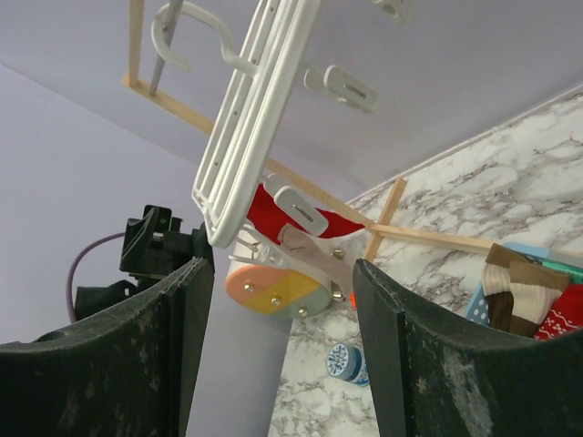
Pixel <118, 77> from pixel <524, 375>, distance in inches? Just the number.
Answer: 35.4
Compute the depth of pixel <86, 218> in camera coordinates. (Unit: inches) Just the number.
Answer: 32.4
What is the depth value of pixel <118, 77> in inches? Just the number.
Answer: 30.4
Let me know the depth of pixel <449, 156>. (Unit: inches) Just the number.
Answer: 29.9
I'd like the distance from the camera to pixel <66, 259>. (Unit: inches) Just the number.
Answer: 30.5
Work out how far pixel <115, 66> is from the camera's viewpoint. (Unit: inches) Just the number.
Answer: 29.3
Which is closer to where the photo was taken from, pixel <443, 147> or pixel <524, 375>?
Answer: pixel <524, 375>
